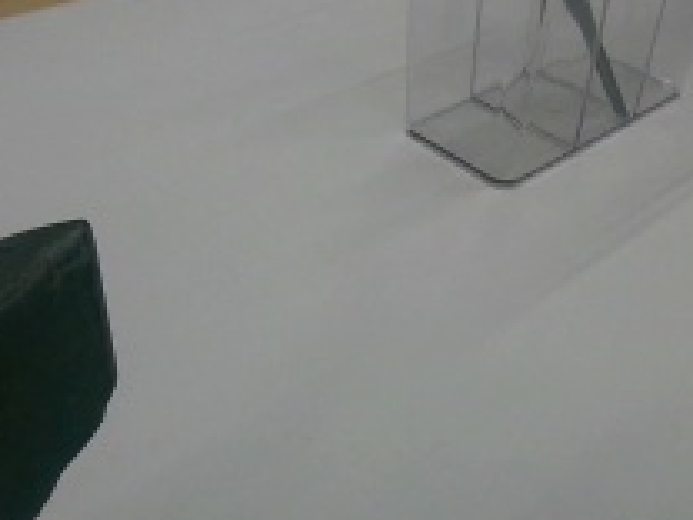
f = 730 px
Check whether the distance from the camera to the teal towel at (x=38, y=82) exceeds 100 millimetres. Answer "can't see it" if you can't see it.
can't see it
Locate the holder and estimate the distance from the camera (millimeters). Answer "can't see it" if you can't see it.
(x=564, y=18), 242 millimetres
